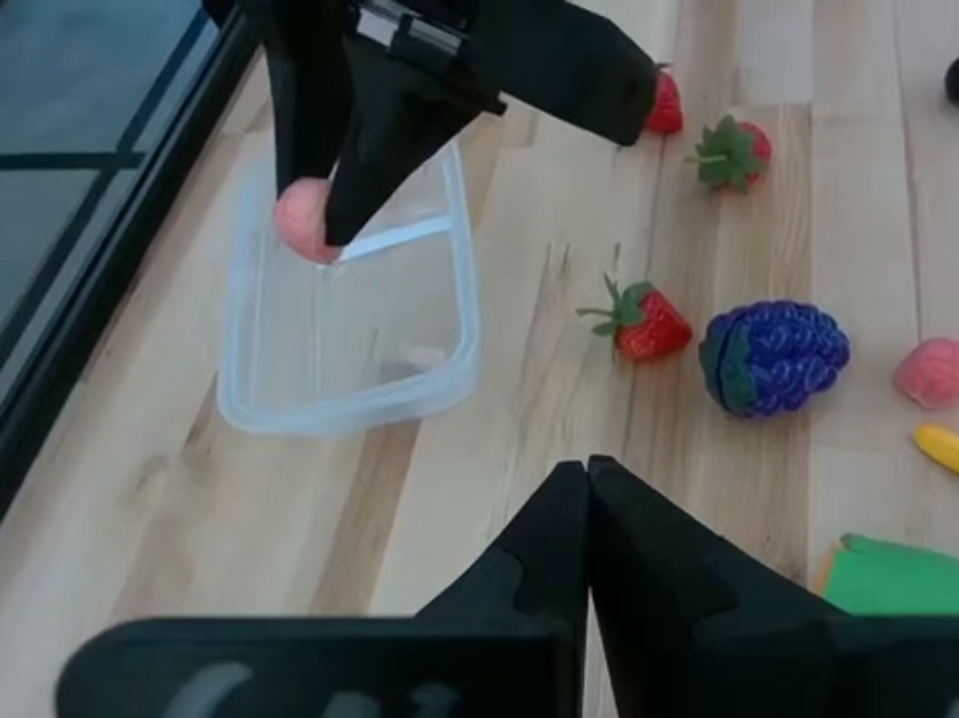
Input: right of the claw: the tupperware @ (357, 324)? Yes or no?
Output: No.
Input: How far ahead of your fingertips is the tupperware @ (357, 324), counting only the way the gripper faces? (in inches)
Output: About 9.8 in.
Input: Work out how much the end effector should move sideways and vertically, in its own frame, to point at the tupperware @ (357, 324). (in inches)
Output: Left: 3.9 in and down: 1.6 in.
